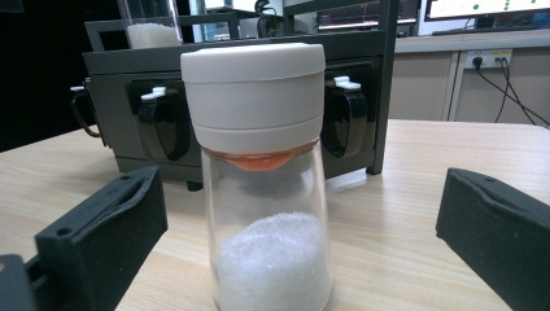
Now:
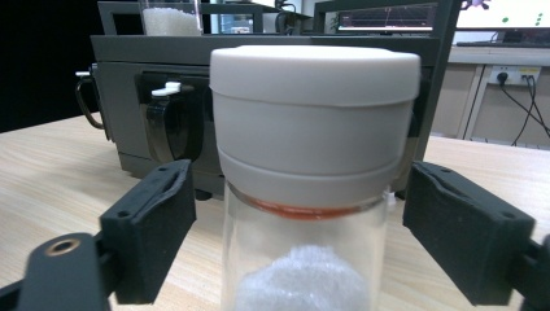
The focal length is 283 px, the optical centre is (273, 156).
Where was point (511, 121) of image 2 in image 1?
[490, 102]
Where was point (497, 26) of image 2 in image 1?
[469, 13]
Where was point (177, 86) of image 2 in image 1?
[162, 90]
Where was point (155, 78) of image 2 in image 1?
[143, 85]
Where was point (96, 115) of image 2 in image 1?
[93, 127]
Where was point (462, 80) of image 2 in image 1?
[440, 68]
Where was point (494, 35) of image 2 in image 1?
[468, 22]
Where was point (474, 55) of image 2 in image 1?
[448, 42]
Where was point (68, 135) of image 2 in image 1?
[65, 148]
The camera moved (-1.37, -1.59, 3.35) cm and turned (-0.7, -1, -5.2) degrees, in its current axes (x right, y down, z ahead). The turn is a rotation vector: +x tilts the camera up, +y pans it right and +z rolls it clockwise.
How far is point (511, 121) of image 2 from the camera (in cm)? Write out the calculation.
Same point in image 1: (490, 102)
Lens distortion: small
Without the rotation = (490, 102) rotated by (0.7, 1, 5.2) degrees = (503, 118)
Shift in x = 503 − 511 = -8 px, too small to triangulate
Depth ≈ 143.2 cm
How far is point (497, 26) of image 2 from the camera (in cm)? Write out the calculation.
Same point in image 1: (469, 13)
Lens distortion: small
Without the rotation = (469, 13) rotated by (0.7, 1, 5.2) degrees = (490, 26)
Shift in x = 490 − 497 = -7 px, too small to triangulate
Depth ≈ 162.5 cm
